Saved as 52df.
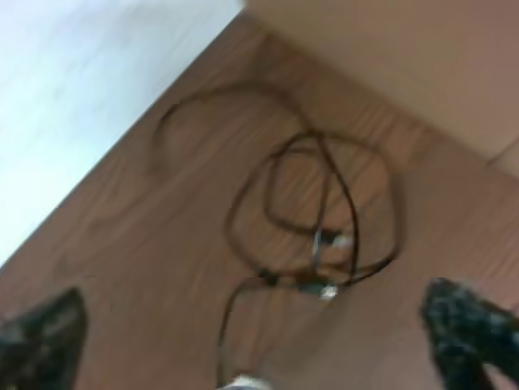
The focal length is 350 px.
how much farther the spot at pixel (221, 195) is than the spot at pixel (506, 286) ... 91mm
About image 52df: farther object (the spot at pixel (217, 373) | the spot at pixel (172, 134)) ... The spot at pixel (172, 134)
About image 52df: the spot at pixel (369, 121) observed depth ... 461mm
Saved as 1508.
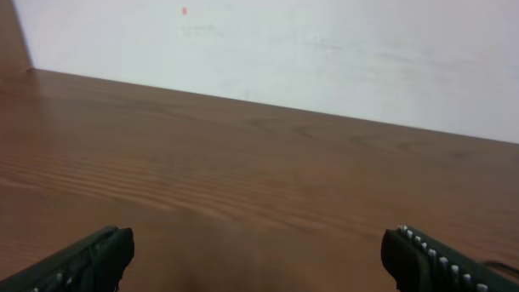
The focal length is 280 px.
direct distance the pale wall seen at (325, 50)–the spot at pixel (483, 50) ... 306mm
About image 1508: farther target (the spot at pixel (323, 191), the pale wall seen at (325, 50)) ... The pale wall seen at (325, 50)
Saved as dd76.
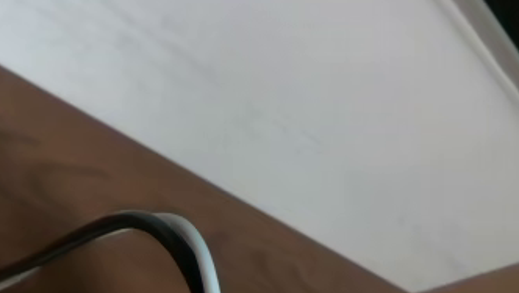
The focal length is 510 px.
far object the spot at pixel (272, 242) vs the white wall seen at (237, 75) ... The spot at pixel (272, 242)
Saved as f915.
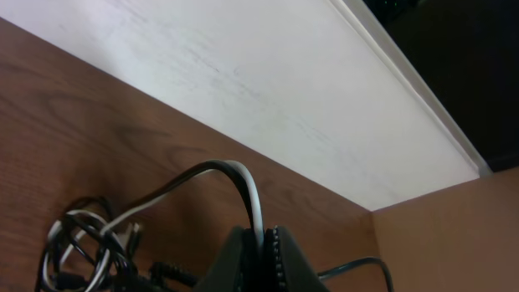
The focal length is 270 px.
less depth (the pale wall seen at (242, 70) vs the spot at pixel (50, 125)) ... The spot at pixel (50, 125)
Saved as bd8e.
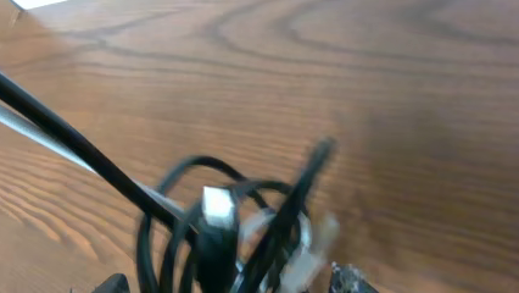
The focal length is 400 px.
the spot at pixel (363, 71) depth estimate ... 303mm
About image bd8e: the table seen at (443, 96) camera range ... 266mm
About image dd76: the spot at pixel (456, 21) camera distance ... 513mm
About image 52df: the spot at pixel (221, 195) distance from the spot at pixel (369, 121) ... 215mm
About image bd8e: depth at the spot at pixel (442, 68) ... 276mm
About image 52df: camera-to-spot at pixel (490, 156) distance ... 416mm
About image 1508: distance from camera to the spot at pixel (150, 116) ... 501mm
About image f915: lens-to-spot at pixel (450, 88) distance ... 693mm
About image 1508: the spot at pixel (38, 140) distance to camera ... 395mm
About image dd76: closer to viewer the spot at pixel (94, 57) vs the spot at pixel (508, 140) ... The spot at pixel (94, 57)
